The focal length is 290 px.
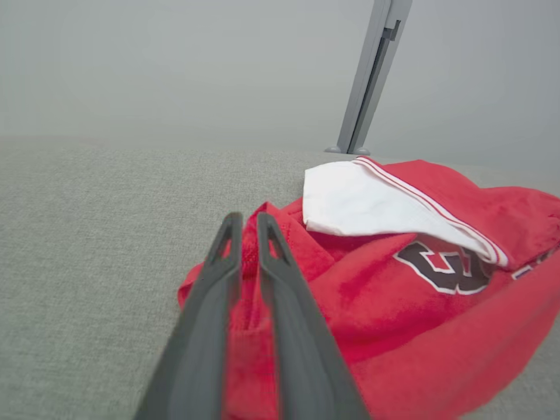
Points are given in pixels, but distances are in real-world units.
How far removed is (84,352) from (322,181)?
0.205 metres

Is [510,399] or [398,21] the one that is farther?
[398,21]

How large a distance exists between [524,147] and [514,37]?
0.268 m

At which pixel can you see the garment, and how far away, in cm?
(410,303), 16.1 cm

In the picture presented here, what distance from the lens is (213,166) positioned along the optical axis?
1.026 ft

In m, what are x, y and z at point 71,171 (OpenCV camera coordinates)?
(-0.215, -0.039, 0.275)

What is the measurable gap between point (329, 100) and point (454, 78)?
0.847 ft

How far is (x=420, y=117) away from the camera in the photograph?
649 millimetres

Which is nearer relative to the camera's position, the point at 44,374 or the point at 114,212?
the point at 44,374

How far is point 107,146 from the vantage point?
1.095 ft

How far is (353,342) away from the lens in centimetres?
14.5

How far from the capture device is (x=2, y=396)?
0.397ft

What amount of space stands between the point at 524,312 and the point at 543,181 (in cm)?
30.6

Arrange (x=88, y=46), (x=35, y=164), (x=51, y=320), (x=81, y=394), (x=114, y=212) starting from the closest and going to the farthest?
(x=81, y=394) → (x=51, y=320) → (x=114, y=212) → (x=35, y=164) → (x=88, y=46)

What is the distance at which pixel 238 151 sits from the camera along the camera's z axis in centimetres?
35.2

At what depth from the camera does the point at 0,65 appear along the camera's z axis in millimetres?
531

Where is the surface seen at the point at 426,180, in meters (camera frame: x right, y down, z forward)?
(0.135, -0.028, 0.272)

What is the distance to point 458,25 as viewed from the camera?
53.5 centimetres
